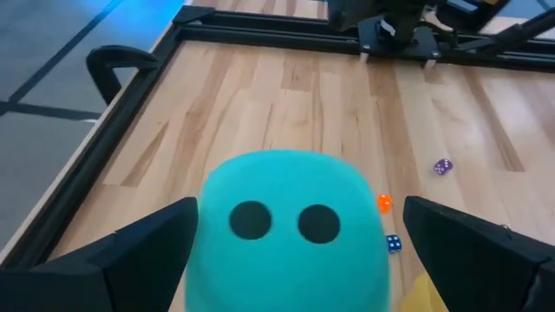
Query: In this photo, does point column 320, row 22 lie less than 100 centimetres from the point the shot was taken from? Reply YES or NO.
Result: YES
Query: Is the distance from the camera to point column 223, row 20 smaller than the distance from the camera to point column 397, row 230? Reply YES or NO.
Result: NO
Query: How much distance separates the camera from point column 271, row 283?
Result: 9.8 centimetres
Query: distance from camera to point column 55, row 232?
Result: 26.4 centimetres
Query: distance from camera to point column 221, row 106?
Result: 38.7 centimetres
Query: Work out how far point column 449, row 192 is from the camera's viewpoint.
Result: 31.2 centimetres
Query: Report the point-to-point distance between point column 320, row 22 and point column 397, row 230.
Result: 38.2 centimetres
Query: Using depth, how far is point column 449, row 192 from point column 55, row 232?
Result: 40.9 centimetres
